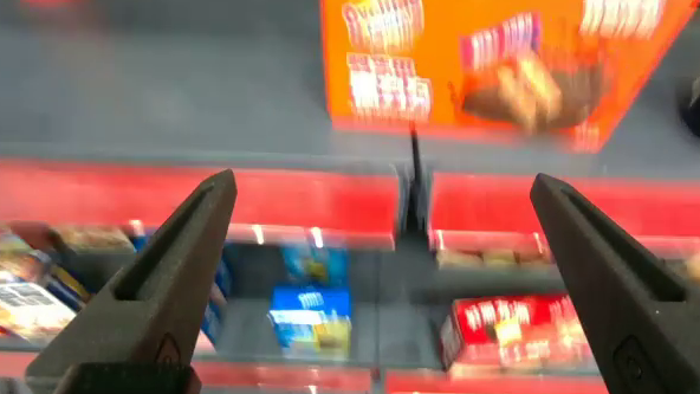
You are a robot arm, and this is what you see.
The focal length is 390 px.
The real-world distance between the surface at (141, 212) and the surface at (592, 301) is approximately 24.2 centimeters.
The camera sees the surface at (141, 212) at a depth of 24.2 centimeters.
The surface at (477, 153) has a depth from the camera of 22.5 centimeters.
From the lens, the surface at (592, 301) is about 9.0 centimeters away.
